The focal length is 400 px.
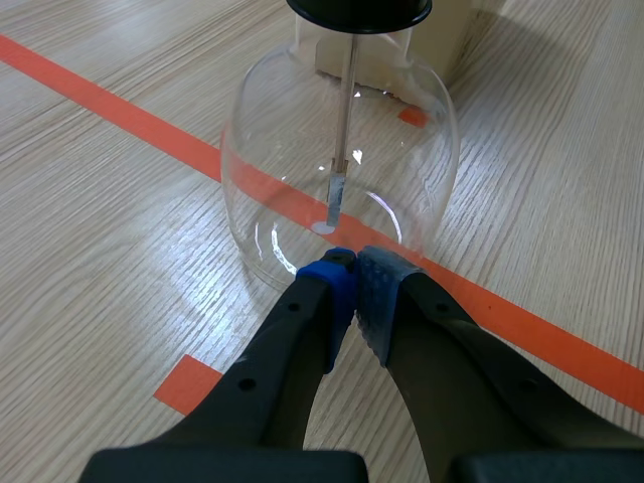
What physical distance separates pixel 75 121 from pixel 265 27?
0.524 feet

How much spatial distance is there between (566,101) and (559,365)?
20.8cm

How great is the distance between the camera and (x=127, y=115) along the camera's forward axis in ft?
0.789

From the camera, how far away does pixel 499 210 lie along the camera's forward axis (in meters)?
0.218

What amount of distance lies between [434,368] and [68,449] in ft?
0.445

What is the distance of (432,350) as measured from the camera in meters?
0.087

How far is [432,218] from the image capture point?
211mm

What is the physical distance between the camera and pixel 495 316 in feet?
0.594

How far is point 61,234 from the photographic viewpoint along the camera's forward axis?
0.623 feet

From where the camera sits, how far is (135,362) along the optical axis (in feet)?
0.521

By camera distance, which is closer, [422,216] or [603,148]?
[422,216]

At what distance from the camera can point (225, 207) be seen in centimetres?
20.6

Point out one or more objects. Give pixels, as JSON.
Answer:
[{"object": "thin rod", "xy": [344, 111]}, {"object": "clear glass flask", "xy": [403, 151]}]

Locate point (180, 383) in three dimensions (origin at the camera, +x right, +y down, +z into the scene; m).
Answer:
(-0.057, 0.053, 0.156)

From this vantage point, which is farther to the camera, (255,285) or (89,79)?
(89,79)

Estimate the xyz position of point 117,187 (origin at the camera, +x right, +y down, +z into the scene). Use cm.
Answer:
(-11.0, -3.3, 20.8)

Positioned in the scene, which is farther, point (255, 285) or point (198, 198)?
point (198, 198)

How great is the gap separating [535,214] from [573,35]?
228 mm
